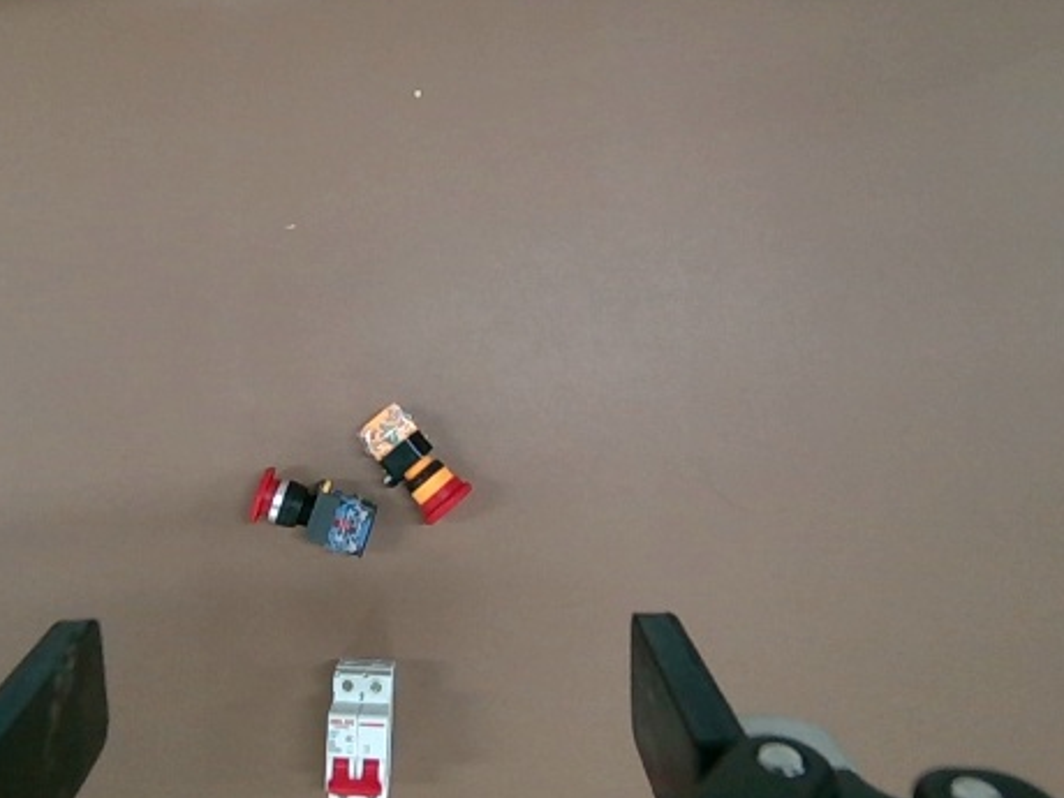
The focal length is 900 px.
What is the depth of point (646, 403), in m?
0.60
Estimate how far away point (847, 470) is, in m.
0.59
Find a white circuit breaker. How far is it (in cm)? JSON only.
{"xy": [357, 764], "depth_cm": 51.7}
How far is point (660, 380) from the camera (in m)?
0.60
